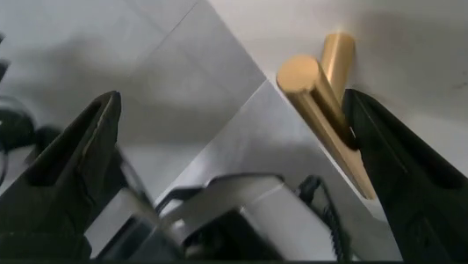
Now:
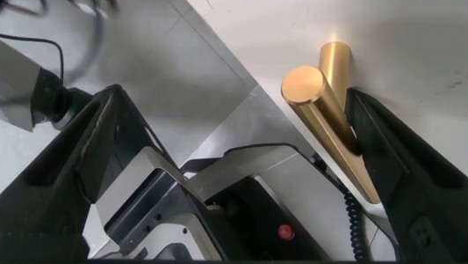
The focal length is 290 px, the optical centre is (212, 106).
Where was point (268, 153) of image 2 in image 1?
[253, 183]
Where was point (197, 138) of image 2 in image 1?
[181, 162]
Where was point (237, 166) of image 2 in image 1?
[221, 197]
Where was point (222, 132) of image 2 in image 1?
[210, 151]
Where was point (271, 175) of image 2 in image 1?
[255, 210]
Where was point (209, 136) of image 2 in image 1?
[195, 159]
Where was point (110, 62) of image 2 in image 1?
[90, 89]
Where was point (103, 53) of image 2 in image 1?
[82, 80]
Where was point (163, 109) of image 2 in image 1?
[148, 133]
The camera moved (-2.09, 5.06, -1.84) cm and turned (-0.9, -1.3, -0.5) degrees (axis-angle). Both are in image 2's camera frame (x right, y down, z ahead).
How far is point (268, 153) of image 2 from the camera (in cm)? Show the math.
Match in image 1: (253, 183)
Lens distortion: small
Without the rotation = (253, 183) rotated by (0.9, 1.3, 0.5) degrees = (259, 179)
Disparity in y = 179 - 153 = 26 px
Pixels from centre = 179 - 106 = 73 px
Depth = (focal length * move down - pixels from centre * move ahead) / disparity = (290 * 5.06 - 73 * (-1.84)) / 26 = (1467.4 - (-134.32)) / 26 = 1601.72 / 26 = 61.6 cm
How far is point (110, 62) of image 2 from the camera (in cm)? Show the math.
Match in image 1: (90, 89)
Lens distortion: small
Without the rotation = (90, 89) rotated by (0.9, 1.3, 0.5) degrees = (98, 84)
Disparity in y = 84 - 62 = 22 px
Pixels from centre = 84 - 106 = -22 px
Depth = (focal length * move down - pixels from centre * move ahead) / disparity = (290 * 5.06 - (-22) * (-1.84)) / 22 = (1467.4 - 40.48) / 22 = 1426.92 / 22 = 64.9 cm
